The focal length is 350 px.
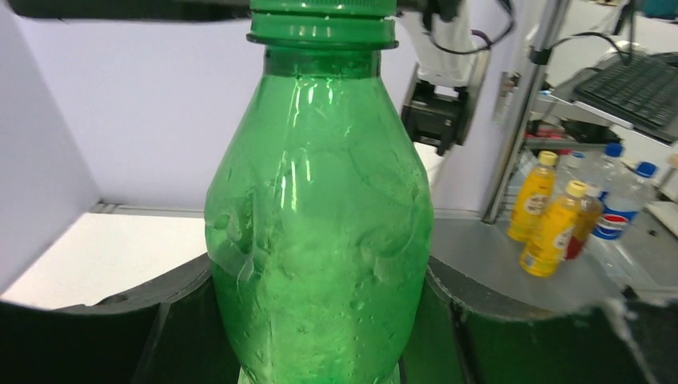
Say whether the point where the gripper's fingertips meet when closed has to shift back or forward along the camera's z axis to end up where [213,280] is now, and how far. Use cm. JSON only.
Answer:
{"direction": "back", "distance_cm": 5.6}

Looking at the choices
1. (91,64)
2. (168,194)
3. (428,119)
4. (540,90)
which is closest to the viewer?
(428,119)

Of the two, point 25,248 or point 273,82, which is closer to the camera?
point 273,82

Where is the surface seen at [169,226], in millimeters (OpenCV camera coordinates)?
(-413, 75, 847)

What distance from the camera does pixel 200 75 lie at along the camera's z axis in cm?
74.3

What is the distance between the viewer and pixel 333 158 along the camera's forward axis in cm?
7.2

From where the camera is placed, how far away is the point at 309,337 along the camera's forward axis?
8.0 cm

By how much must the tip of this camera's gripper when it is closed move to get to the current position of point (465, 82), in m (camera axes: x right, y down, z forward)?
(0.168, -0.160, 0.285)

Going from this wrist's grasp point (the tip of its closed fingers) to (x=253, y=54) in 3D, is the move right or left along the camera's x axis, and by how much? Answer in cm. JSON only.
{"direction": "left", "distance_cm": 16.6}

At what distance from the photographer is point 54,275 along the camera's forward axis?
28.21 inches

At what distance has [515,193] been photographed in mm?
872

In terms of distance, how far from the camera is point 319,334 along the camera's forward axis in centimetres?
8.0

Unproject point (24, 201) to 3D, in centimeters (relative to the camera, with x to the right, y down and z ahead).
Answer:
(-65.9, 1.0, 72.1)

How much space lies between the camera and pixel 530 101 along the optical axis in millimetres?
692

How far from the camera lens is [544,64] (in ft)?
2.113

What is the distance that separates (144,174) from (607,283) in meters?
1.114

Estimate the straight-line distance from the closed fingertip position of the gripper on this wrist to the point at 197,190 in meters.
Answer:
0.853

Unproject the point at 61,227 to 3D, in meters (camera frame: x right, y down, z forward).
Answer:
(-0.660, 0.075, 0.820)

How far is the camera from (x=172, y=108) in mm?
790

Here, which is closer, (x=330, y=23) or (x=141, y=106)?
(x=330, y=23)

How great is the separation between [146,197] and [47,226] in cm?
22.4

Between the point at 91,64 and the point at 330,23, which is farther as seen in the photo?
the point at 91,64

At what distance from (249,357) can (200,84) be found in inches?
30.50

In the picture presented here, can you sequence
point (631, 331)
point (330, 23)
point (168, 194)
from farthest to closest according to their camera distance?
1. point (168, 194)
2. point (330, 23)
3. point (631, 331)

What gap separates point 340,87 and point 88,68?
35.46 inches

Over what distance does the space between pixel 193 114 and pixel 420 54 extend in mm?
593

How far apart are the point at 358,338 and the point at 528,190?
0.779 metres
